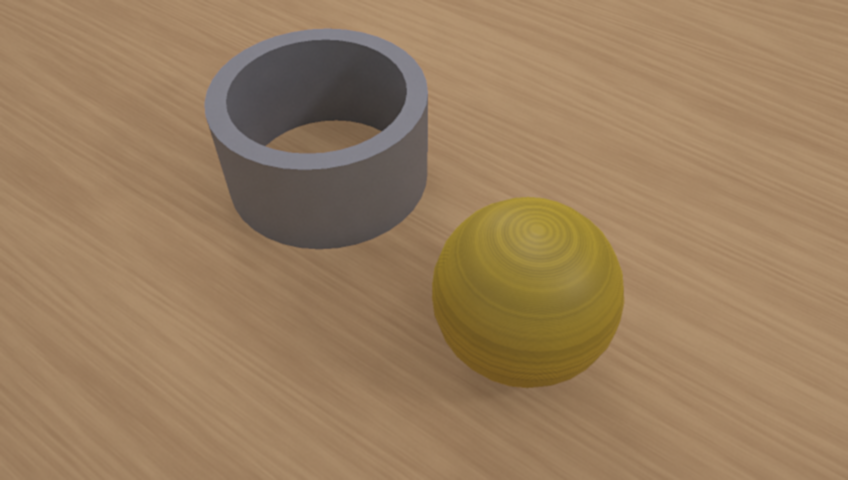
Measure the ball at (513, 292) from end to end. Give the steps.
Real size: about 6.3 cm
Edge pixels: (432, 292), (623, 292)
Size in pixels = 623 - 432 = 191 px
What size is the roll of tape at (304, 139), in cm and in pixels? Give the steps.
Real size: about 8.7 cm
Edge pixels: (213, 139), (427, 139)
Size in pixels = 427 - 213 = 214 px
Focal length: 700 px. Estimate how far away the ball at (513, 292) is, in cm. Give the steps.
Depth = focal length * real size / size in pixels = 700 * 6.3 / 191 = 23.1 cm
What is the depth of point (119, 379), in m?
0.26
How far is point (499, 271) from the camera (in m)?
0.22
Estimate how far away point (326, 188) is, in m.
0.27
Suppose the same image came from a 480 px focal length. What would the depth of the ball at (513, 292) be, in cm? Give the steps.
Depth = focal length * real size / size in pixels = 480 * 6.3 / 191 = 15.8 cm
